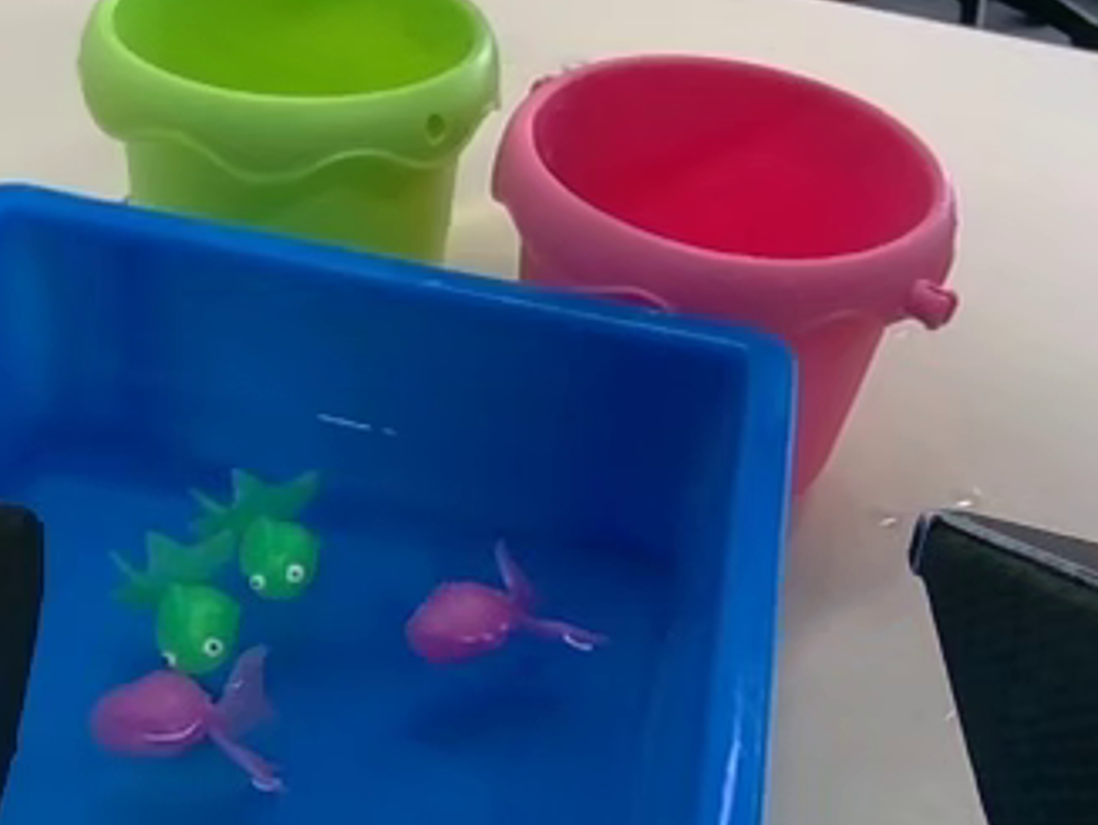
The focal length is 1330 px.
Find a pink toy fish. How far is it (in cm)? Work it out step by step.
Position in the image: (153, 718)
Endpoints: (97, 740), (267, 718)
Apparent size = √((267 - 97)² + (740 - 718)²) = 171 px
True size ≈ 3.5 cm
Distance from the camera = focal length · true size / apparent size = 1330 · 3.5 / 171 = 27.2 cm
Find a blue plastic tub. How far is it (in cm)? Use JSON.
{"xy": [75, 358], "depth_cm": 33.0}
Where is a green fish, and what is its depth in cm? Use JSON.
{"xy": [277, 553], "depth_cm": 30.7}
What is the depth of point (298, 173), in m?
0.340
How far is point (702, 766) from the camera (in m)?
0.209
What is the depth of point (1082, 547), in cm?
8.3
